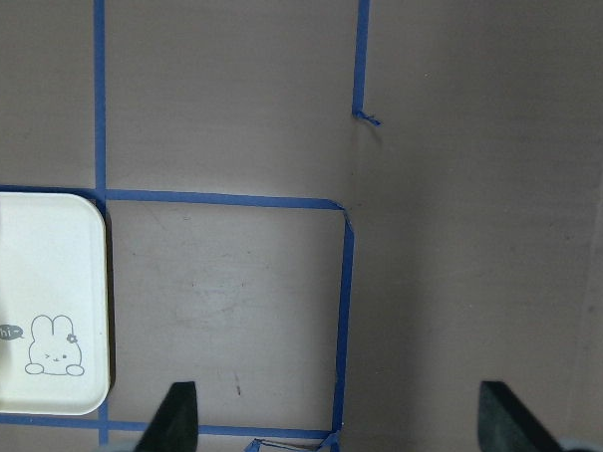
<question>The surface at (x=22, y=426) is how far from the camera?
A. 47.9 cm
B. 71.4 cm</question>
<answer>A</answer>
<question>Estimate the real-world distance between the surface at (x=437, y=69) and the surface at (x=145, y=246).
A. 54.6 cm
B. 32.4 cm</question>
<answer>B</answer>
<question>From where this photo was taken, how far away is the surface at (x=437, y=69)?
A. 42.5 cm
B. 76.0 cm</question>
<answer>A</answer>
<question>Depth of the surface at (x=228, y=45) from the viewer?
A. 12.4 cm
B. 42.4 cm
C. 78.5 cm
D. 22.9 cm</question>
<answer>B</answer>
